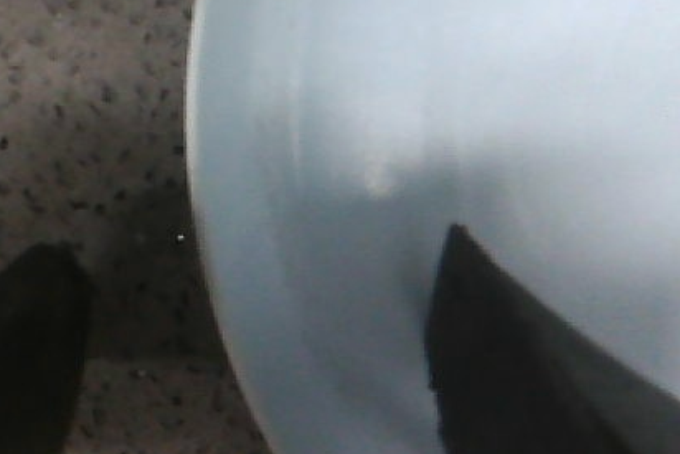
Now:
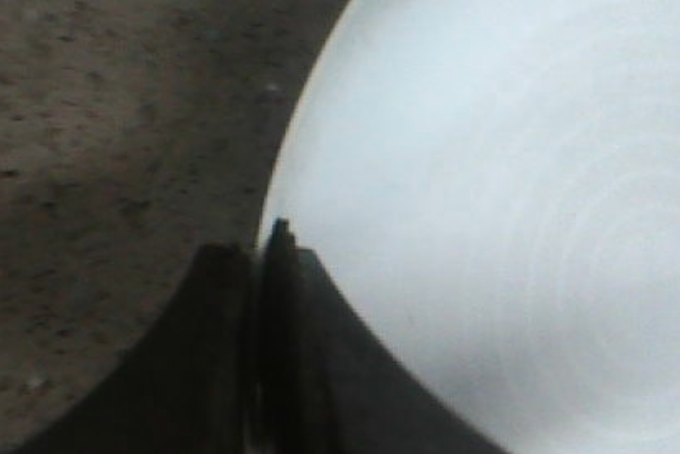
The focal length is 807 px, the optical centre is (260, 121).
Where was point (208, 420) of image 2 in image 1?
on the gripper
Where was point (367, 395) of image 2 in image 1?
on the gripper
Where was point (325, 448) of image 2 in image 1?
on the gripper
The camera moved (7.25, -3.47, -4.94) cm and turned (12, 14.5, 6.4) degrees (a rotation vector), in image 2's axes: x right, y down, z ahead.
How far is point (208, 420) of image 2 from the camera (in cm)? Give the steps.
In image 1: it moves with the camera, so can't triangulate
Depth by eye ≈ 7.3 cm
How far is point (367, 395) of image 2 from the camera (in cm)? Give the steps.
In image 1: it moves with the camera, so can't triangulate
Depth by eye ≈ 8.0 cm
